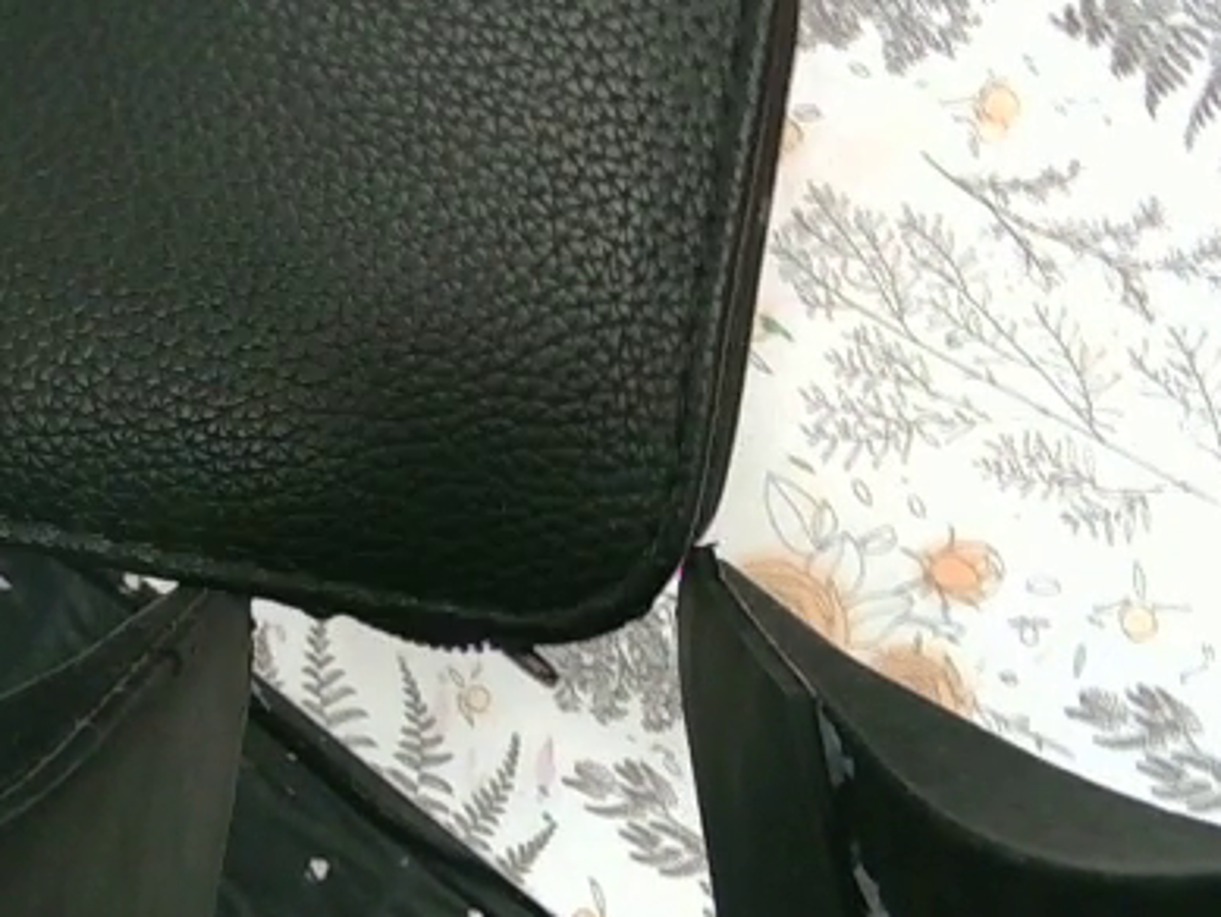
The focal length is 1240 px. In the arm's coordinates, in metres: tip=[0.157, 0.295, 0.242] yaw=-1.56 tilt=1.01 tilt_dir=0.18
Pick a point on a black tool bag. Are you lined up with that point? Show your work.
Black tool bag: pixel (328, 26)
Going straight down, the gripper lands at: (466, 590)
Gap right in the picture ≈ -0.004 m
Gap up in the picture ≈ 0.056 m
Picture right, in the arm's axes = (cos(yaw), sin(yaw)) = (cos(-1.56), sin(-1.56)) = (0.011, -1.000)
Picture up, in the arm's axes = (-sin(yaw), cos(yaw)) = (1.000, 0.011)
Move = gap right × picture right + gap up × picture up = -0.004 × (0.011, -1.000) + 0.056 × (1.000, 0.011) = (0.056, 0.005) m
Goal = tip + move = (0.157, 0.295) + (0.056, 0.005) = (0.213, 0.300) m
Length of the move = √(0.056² + 0.005²) = 0.056 m
Lined up (within 0.02 m)? 0.056 ≥ 0.02, so no
